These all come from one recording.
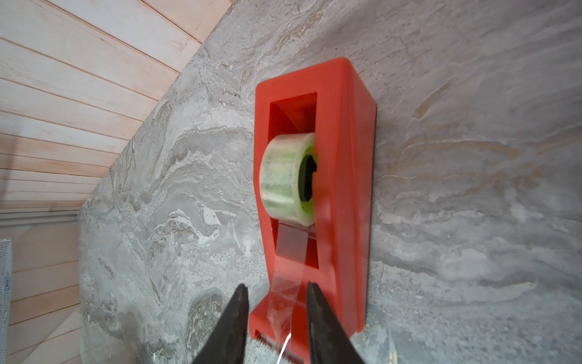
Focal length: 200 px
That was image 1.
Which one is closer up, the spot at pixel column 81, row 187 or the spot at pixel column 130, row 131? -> The spot at pixel column 130, row 131
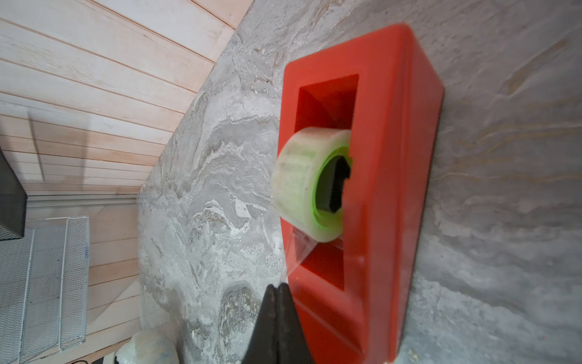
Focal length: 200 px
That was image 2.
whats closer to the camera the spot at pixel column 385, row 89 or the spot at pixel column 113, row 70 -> The spot at pixel column 385, row 89
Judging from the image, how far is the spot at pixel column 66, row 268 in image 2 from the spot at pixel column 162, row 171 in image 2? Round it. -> Roughly 44 cm
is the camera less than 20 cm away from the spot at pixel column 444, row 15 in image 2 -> Yes
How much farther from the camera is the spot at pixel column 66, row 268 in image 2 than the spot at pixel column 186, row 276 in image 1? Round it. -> 31 cm
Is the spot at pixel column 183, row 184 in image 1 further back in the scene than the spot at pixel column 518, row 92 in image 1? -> Yes
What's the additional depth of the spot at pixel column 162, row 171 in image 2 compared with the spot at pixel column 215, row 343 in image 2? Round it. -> Roughly 21 cm
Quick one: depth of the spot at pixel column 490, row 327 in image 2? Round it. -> Roughly 10 cm
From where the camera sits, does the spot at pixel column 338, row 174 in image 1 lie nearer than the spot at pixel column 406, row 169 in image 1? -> Yes
